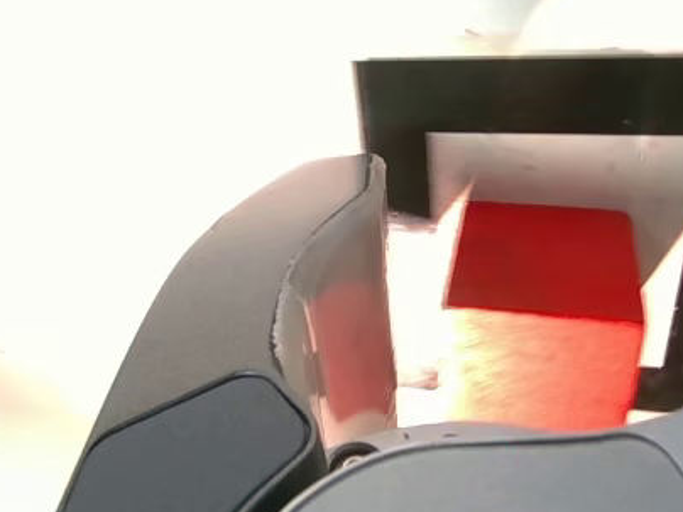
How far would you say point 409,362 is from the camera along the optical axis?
0.199 metres

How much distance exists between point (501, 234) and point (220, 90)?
0.076 meters

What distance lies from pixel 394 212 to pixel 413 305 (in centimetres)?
3.1

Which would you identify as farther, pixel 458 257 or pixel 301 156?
pixel 301 156

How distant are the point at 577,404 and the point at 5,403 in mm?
232

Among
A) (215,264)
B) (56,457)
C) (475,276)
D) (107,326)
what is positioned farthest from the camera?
(56,457)

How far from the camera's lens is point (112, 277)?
213 millimetres

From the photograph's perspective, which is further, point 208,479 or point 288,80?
point 288,80

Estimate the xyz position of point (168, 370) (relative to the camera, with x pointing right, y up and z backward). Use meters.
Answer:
(-0.020, -0.013, -0.077)

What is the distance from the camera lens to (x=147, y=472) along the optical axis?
6.7cm

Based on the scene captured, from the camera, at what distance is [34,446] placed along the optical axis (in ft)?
0.951

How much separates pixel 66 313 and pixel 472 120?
0.512ft

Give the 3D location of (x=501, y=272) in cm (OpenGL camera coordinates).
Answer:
(3.4, -0.4, -13.9)

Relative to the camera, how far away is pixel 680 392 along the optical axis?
17.9 centimetres

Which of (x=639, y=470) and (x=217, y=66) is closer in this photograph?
(x=639, y=470)

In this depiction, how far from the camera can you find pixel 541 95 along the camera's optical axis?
0.462ft

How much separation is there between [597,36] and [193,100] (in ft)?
0.317

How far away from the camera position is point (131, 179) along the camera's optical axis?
0.614 ft

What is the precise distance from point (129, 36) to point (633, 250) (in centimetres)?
12.8

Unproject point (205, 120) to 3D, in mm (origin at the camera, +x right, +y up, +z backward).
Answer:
(-34, 35, -169)

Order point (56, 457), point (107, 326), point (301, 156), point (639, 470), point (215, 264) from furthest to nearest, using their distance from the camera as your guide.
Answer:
point (56, 457) > point (107, 326) > point (301, 156) > point (215, 264) > point (639, 470)

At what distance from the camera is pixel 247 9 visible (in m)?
0.148

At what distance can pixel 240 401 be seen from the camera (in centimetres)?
7.2
